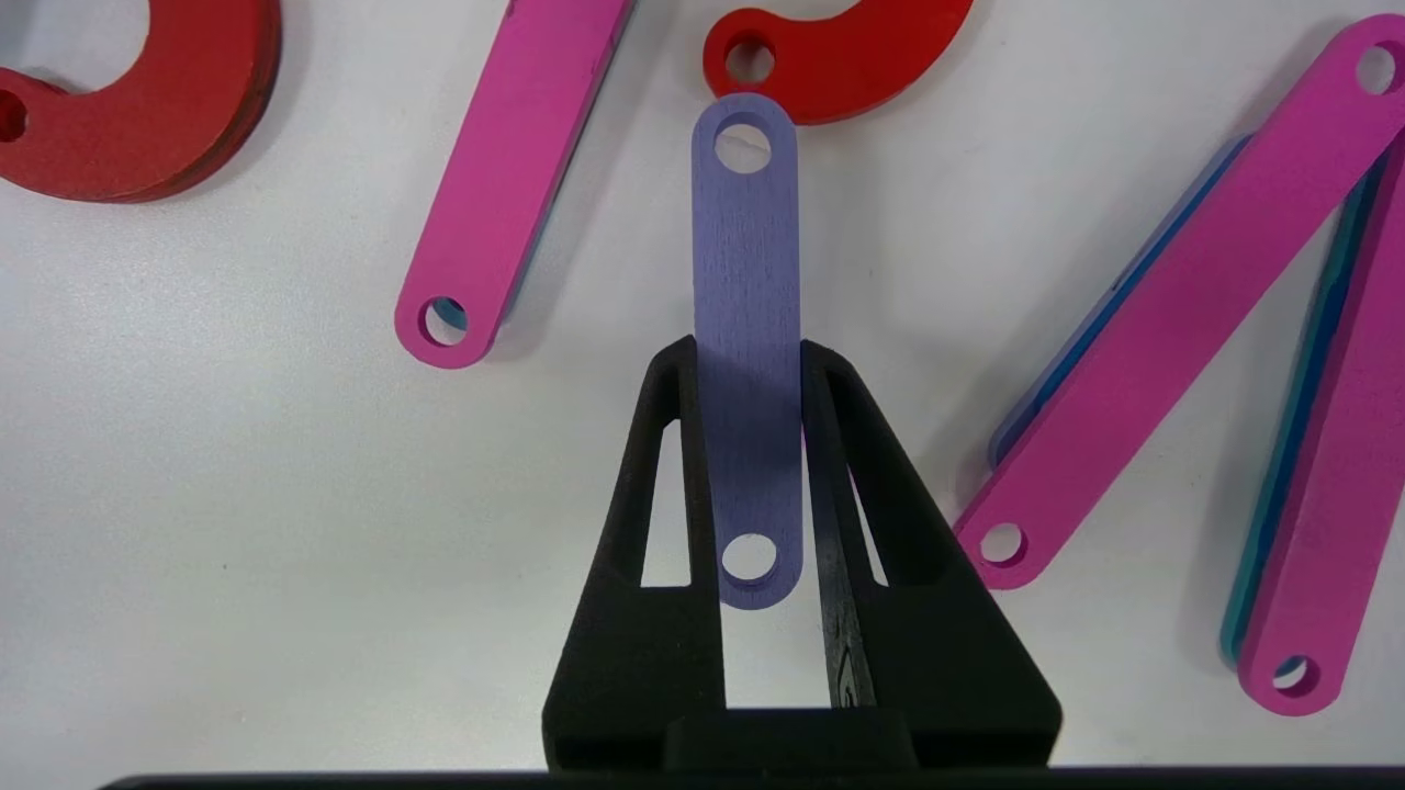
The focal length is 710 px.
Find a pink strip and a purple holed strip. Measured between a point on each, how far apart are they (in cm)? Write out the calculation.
Pink strip: at (504, 185), depth ~ 13.6 cm
Purple holed strip: at (748, 274), depth ~ 11.8 cm
Offset in the image plane ~ 5.0 cm
Depth offset = 13.6 - 11.8 = 1.8 cm
Total distance = sqrt(offset in the image plane**2 + depth offset**2) = sqrt(5.0**2 + 1.8**2) = 5.3 cm
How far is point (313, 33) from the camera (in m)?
0.141
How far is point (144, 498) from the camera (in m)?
0.154
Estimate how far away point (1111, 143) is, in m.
0.146
